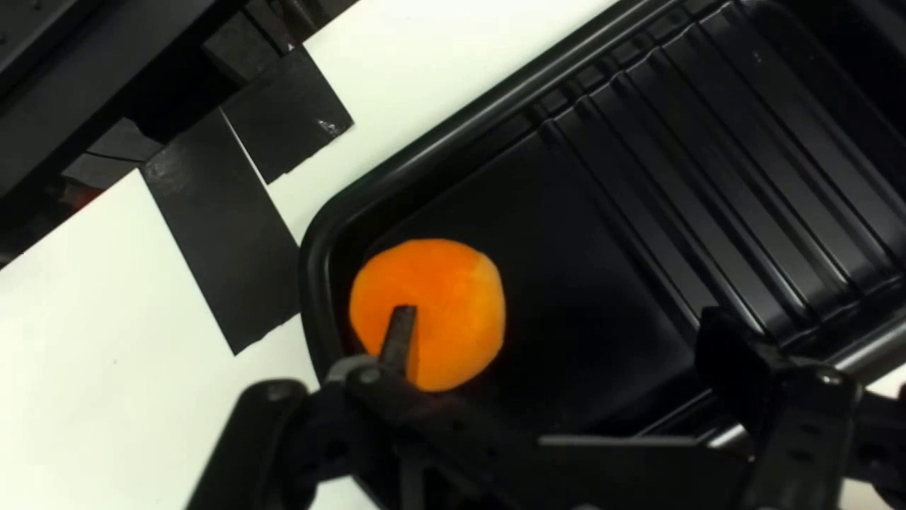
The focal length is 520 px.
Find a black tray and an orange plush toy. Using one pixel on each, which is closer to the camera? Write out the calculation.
Black tray: pixel (588, 256), depth ≈ 20.8 cm
Orange plush toy: pixel (464, 297), depth ≈ 17.4 cm
Compare the depths: 17.4 < 20.8
Closer: orange plush toy
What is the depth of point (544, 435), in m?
0.203
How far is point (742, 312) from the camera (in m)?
0.197
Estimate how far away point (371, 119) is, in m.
0.233
